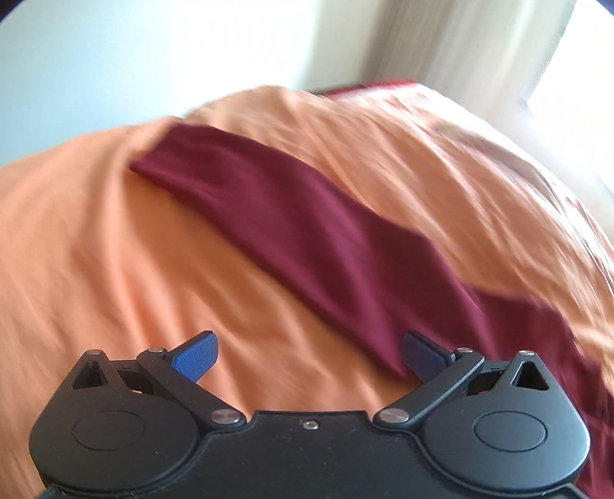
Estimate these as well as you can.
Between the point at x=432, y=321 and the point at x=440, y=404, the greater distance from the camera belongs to the point at x=432, y=321.
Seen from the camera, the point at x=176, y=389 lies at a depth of 6.9 cm.
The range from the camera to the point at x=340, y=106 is 39.1 cm.
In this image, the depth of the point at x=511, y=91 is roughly 148.5 cm.
